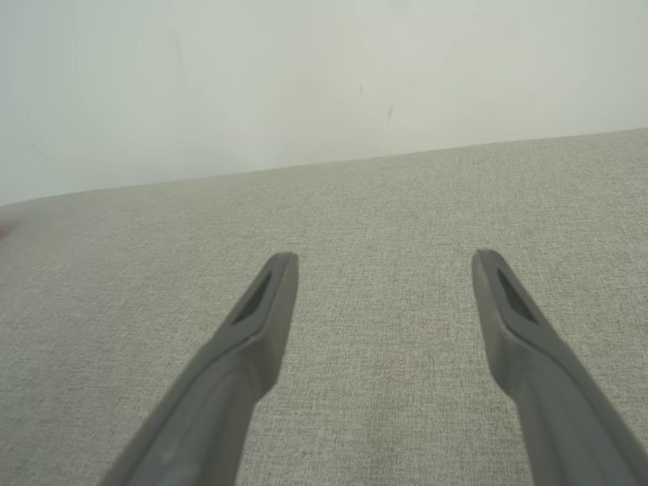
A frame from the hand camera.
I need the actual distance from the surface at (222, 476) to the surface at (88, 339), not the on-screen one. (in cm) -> About 25.2 centimeters, straight-line.
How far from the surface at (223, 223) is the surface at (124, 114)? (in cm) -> 43.0 centimeters
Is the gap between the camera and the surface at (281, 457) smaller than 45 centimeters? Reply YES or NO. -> YES
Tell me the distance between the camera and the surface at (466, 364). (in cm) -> Close to 19.2 centimeters.
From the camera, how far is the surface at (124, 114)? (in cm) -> 70.3 centimeters, roughly.
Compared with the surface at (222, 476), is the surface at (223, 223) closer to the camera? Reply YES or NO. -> NO
